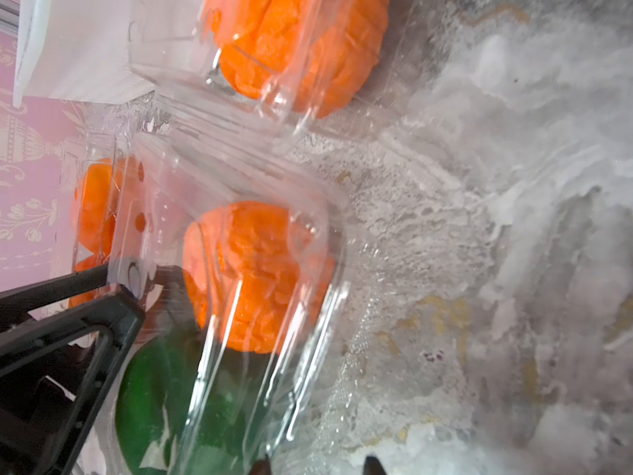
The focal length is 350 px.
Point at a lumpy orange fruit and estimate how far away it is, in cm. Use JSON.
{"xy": [259, 1], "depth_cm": 11.2}
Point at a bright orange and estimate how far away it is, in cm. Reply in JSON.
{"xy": [238, 239], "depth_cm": 13.1}
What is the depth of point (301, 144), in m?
0.181
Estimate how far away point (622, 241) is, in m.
0.087
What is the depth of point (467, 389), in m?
0.112
